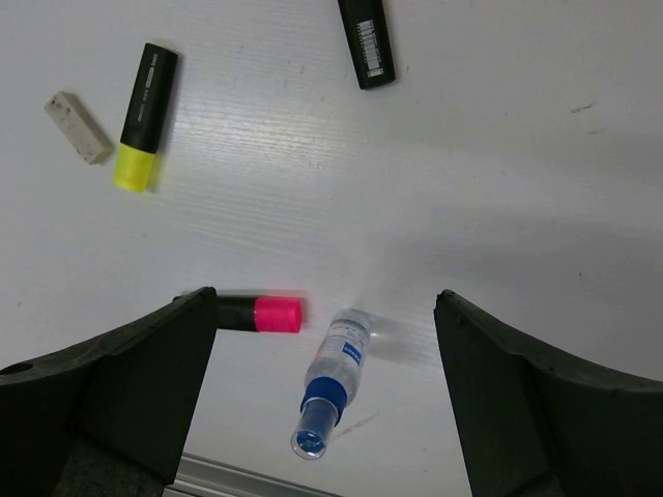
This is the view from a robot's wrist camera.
The 3D distance between the spot at (46, 448) and the spot at (59, 467) comes to 0.3 inches.
The 3D distance between the spot at (372, 372) and the spot at (437, 250) comes to 4.3 inches.
The 3D distance between the spot at (254, 236) and the spot at (485, 225) comes to 6.5 inches.
Between the spot at (254, 236) and the spot at (59, 467), the one closer to the camera is the spot at (59, 467).
The camera sees the spot at (485, 225) at a depth of 10.8 inches.
The spot at (372, 372) is at a depth of 12.3 inches.
